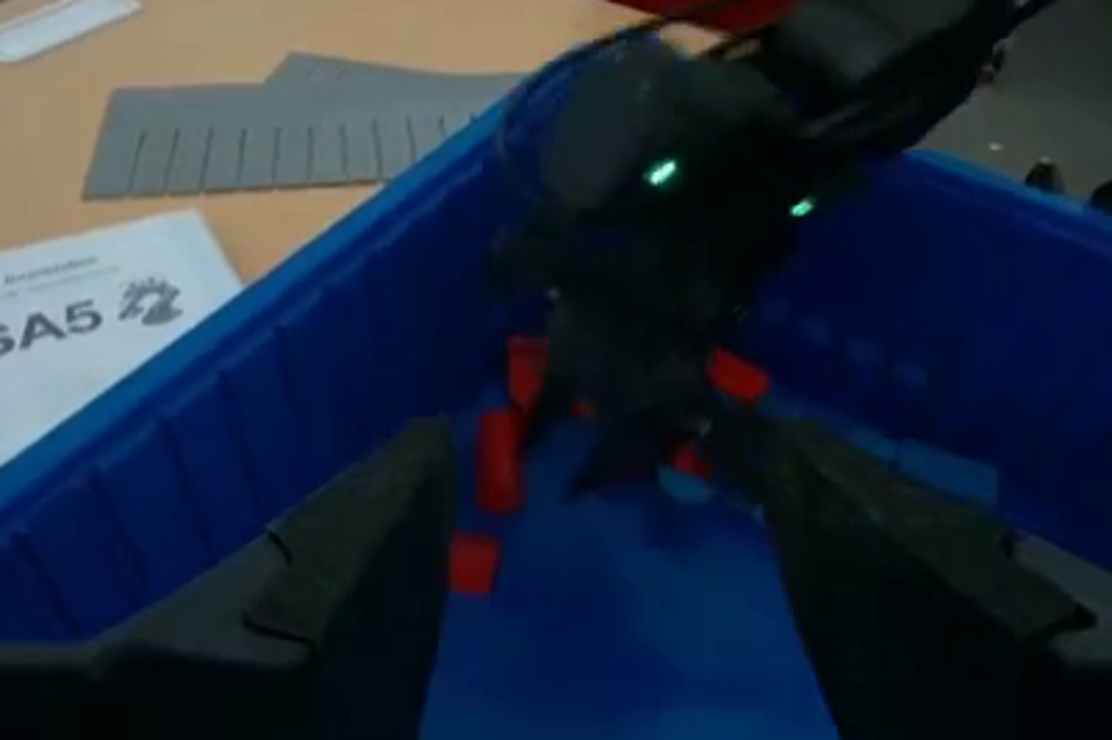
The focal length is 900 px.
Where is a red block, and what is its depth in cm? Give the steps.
Pixel: (500, 422)
Edges: (499, 408), (499, 514)
Size in pixels = 514 - 408 = 106 px
True size ≈ 6.5 cm
Distance from the camera = focal length · true size / size in pixels = 900 · 6.5 / 106 = 55.2 cm
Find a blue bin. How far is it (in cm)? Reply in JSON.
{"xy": [1091, 372], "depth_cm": 49.3}
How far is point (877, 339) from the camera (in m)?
0.561
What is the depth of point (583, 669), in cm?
48.7
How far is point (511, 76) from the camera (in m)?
0.973
